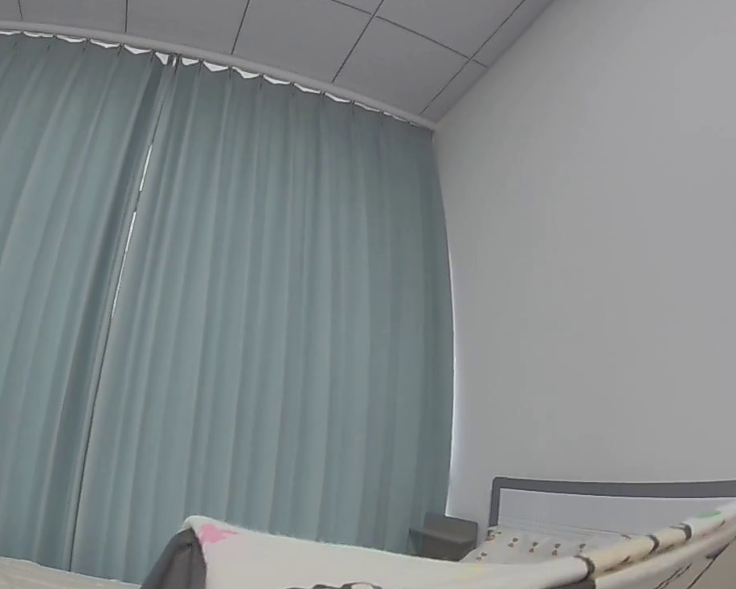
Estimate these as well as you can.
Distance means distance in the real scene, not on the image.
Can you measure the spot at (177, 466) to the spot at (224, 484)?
Approx. 19.9 centimetres

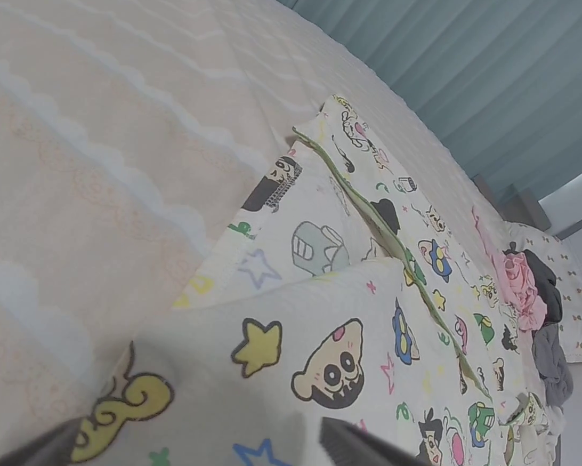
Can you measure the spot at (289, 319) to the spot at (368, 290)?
Approx. 6.4 centimetres

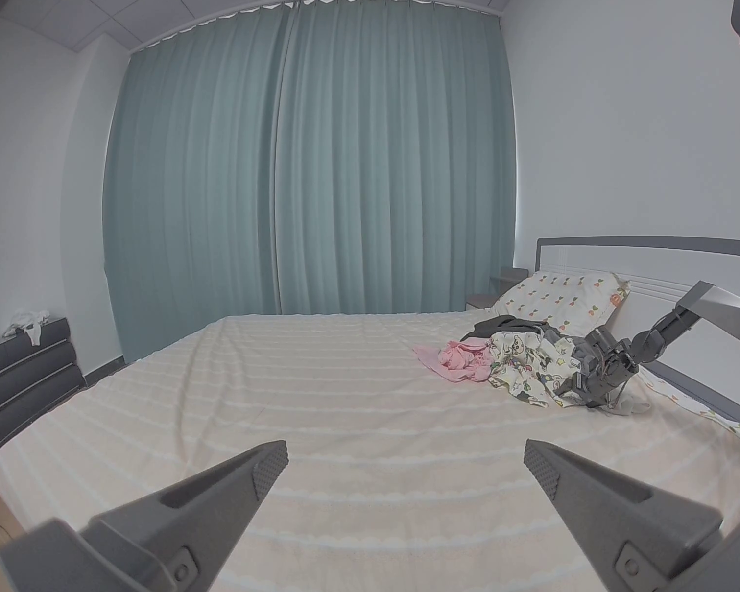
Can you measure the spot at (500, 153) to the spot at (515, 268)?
Approx. 87.2 centimetres

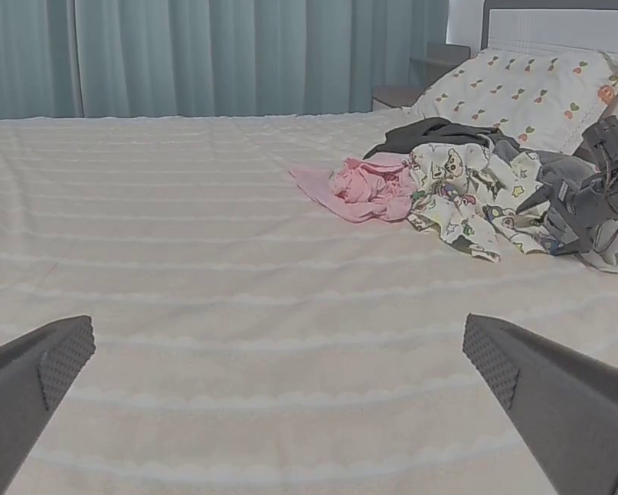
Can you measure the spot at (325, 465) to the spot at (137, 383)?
Approx. 20.0 centimetres

